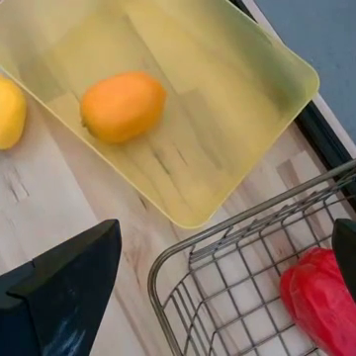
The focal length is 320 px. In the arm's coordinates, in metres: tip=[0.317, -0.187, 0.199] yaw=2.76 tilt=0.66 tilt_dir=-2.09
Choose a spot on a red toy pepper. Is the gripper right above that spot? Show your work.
Red toy pepper: at (327, 296)
Going straight down, the gripper lands at: (187, 262)
Offset right in the image ≈ 0.101 m
Offset up in the image ≈ -0.026 m
Image right, in the arm's axes = (cos(yaw), sin(yaw)) = (cos(2.76), sin(2.76)) = (-0.928, 0.372)
Image up, in the arm's axes = (-sin(yaw), cos(yaw)) = (-0.372, -0.928)
Move = offset right × image right + offset up × image up = 0.101 × (-0.928, 0.372) + (-0.026) × (-0.372, -0.928) = (-0.084, 0.062) m
Goal = tip + move = (0.317, -0.187) + (-0.084, 0.062) = (0.233, -0.125) m
Distance to move = √((-0.084)² + 0.062²) = 0.104 m
Lined up (within 0.02 m)? 0.104 ≥ 0.02, so no
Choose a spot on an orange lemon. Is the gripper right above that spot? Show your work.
Orange lemon: at (123, 105)
Going straight down, the gripper lands at: (187, 262)
Offset right in the image ≈ -0.061 m
Offset up in the image ≈ 0.128 m
Image right, in the arm's axes = (cos(yaw), sin(yaw)) = (cos(2.76), sin(2.76)) = (-0.928, 0.372)
Image up, in the arm's axes = (-sin(yaw), cos(yaw)) = (-0.372, -0.928)
Move = offset right × image right + offset up × image up = -0.061 × (-0.928, 0.372) + 0.128 × (-0.372, -0.928) = (0.009, -0.141) m
Goal = tip + move = (0.317, -0.187) + (0.009, -0.141) = (0.326, -0.328) m
Distance to move = √(0.009² + (-0.141)²) = 0.141 m
Lined up (within 0.02 m)? 0.141 ≥ 0.02, so no
